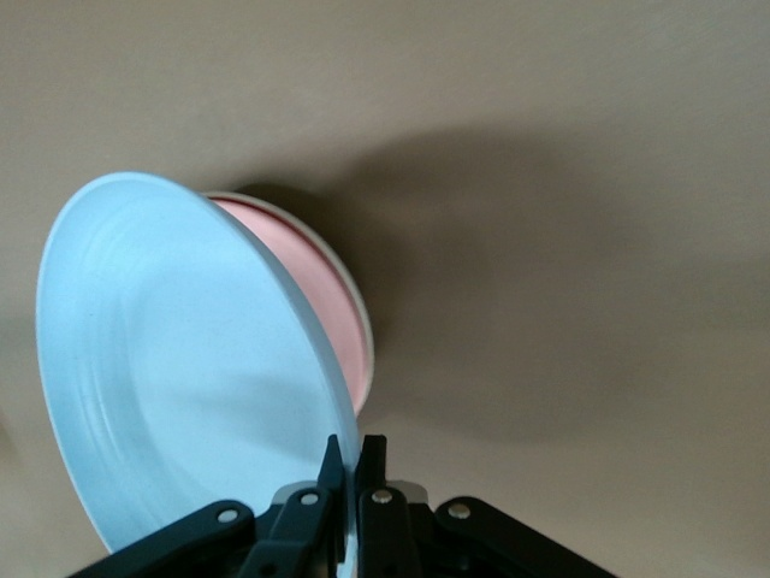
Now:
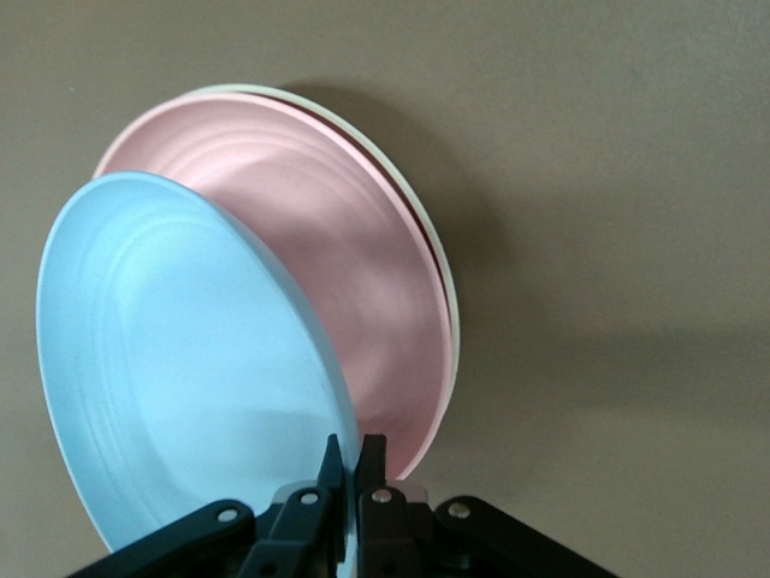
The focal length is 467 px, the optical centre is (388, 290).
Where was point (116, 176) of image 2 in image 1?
moved
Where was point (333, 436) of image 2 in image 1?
on the gripper
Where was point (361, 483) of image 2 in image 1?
on the gripper
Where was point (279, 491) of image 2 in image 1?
moved
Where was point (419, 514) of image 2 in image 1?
on the gripper
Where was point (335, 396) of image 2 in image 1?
moved
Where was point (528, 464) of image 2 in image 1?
[424, 429]
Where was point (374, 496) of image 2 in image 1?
on the gripper
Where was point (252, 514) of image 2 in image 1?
on the gripper
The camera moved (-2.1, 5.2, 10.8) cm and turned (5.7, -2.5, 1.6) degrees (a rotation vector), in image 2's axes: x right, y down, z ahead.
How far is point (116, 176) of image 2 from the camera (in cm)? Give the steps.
Same point in image 1: it moved, so can't triangulate
Depth ≈ 16.2 cm
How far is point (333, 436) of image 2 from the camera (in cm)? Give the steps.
Same point in image 1: it moves with the camera, so can't triangulate
Depth ≈ 15.3 cm
